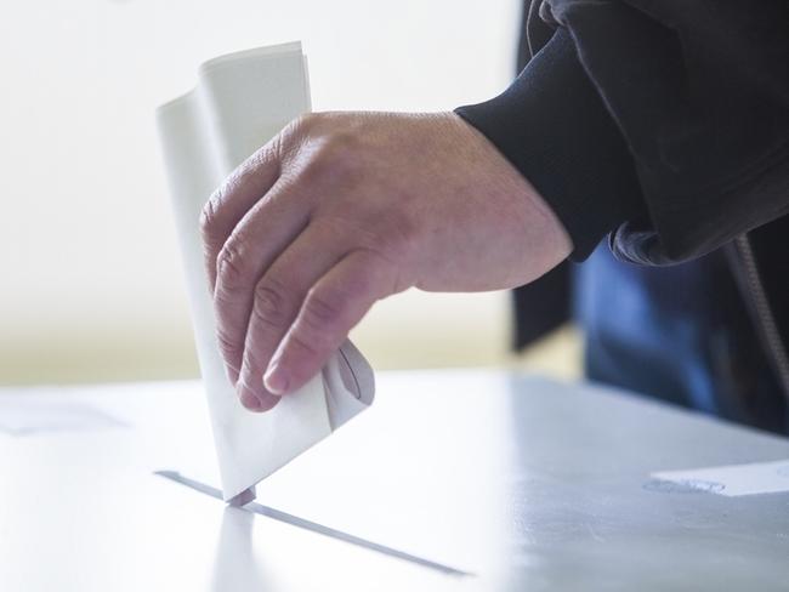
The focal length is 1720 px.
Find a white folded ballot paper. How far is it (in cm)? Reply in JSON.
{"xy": [193, 174], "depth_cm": 77.1}
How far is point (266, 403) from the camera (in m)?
0.725
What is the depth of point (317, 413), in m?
0.701
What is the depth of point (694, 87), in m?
0.701
